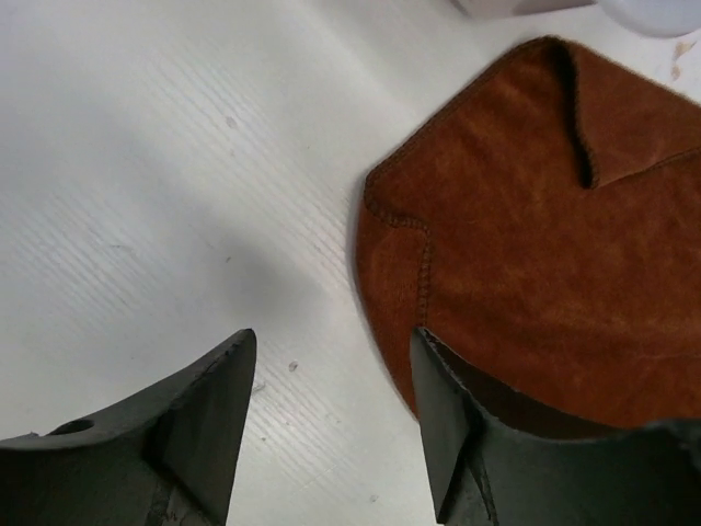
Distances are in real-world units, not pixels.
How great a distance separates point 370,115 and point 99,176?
0.406 ft

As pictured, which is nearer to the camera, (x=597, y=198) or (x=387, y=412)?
(x=387, y=412)

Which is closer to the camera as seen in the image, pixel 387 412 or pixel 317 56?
pixel 317 56

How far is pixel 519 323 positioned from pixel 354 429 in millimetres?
111

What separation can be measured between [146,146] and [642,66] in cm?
27.6

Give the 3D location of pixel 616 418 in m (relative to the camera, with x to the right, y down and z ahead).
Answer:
(0.170, 0.100, 0.278)

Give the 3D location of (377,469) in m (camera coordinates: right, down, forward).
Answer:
(0.011, 0.111, 0.232)

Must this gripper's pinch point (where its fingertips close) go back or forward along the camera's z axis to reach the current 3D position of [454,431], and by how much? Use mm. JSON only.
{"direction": "back", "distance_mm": 57}

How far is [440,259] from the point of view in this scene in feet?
0.745

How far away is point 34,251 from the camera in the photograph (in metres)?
0.174

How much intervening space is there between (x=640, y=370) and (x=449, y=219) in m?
0.173

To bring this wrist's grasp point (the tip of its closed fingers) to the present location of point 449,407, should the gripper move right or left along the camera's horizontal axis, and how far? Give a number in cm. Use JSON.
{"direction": "right", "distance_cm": 2.8}

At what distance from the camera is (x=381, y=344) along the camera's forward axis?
0.222 meters

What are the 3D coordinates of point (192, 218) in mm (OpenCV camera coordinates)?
(-74, -21, 190)

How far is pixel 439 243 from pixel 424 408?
0.116 m

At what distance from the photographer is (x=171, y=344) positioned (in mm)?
194

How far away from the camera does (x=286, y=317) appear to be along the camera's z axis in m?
0.207

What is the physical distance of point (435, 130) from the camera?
0.217m

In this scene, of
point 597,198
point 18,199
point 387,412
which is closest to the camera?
point 18,199

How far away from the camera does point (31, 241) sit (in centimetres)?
17.3

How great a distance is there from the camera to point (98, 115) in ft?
0.571

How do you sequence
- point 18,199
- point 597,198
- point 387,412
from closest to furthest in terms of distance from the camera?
point 18,199 → point 387,412 → point 597,198

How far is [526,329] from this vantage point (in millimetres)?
249

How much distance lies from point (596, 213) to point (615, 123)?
0.052 m

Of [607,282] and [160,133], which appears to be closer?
[160,133]

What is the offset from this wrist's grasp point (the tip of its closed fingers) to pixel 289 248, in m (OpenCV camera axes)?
(-0.024, -0.033, 0.055)

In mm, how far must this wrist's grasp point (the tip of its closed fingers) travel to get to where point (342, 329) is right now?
69
